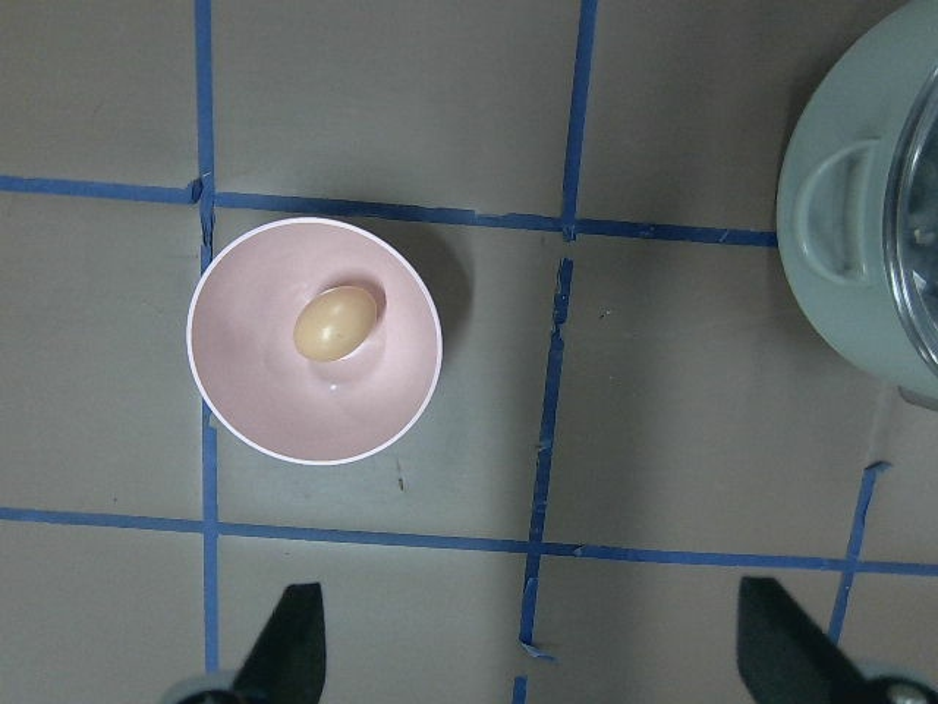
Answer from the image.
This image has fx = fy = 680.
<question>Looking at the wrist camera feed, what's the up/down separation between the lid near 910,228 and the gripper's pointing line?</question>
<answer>Up 9.9 cm.</answer>
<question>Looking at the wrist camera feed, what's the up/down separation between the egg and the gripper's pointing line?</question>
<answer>Up 4.8 cm.</answer>
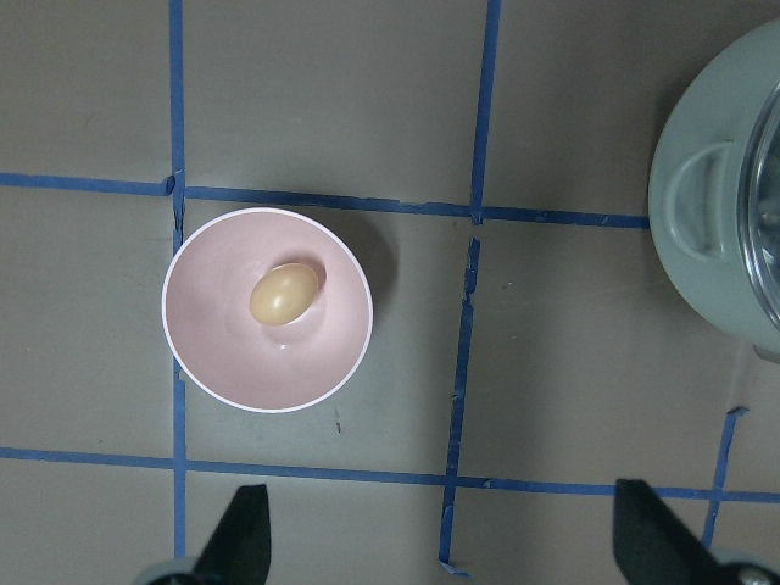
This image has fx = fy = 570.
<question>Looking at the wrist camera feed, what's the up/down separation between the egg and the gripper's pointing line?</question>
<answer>Up 2.7 cm.</answer>
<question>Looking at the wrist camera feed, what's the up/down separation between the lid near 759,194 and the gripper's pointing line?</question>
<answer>Up 9.6 cm.</answer>
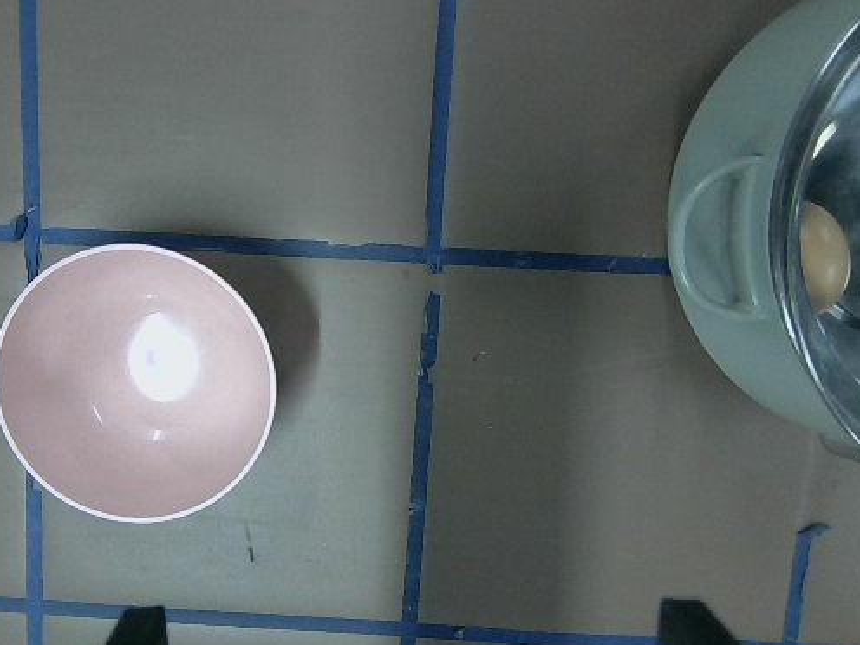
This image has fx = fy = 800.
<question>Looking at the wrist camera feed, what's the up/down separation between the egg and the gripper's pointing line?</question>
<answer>Up 6.7 cm.</answer>
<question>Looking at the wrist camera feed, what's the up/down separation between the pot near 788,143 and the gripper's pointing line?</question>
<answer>Up 11.7 cm.</answer>
